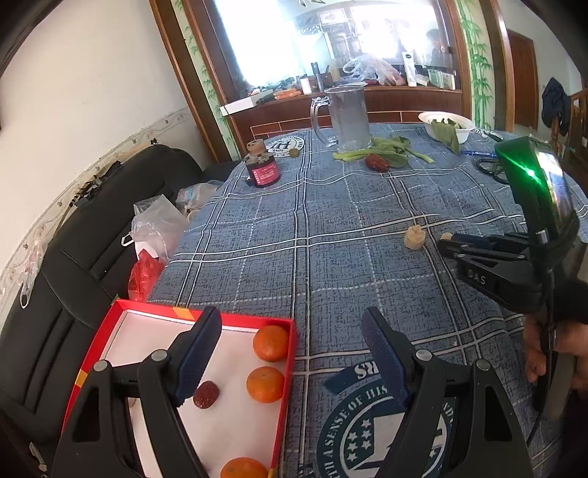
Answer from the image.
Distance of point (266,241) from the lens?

310 mm or so.

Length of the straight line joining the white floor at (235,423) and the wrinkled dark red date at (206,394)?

Just about 35 mm.

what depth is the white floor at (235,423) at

It's 143 mm away.

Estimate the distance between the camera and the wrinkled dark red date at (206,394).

Looks like 153 mm.

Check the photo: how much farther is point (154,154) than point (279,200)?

Just about 600 mm.

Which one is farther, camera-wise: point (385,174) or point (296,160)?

The farther one is point (296,160).

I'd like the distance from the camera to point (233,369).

The depth is 182 mm.

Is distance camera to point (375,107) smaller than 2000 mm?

Yes.

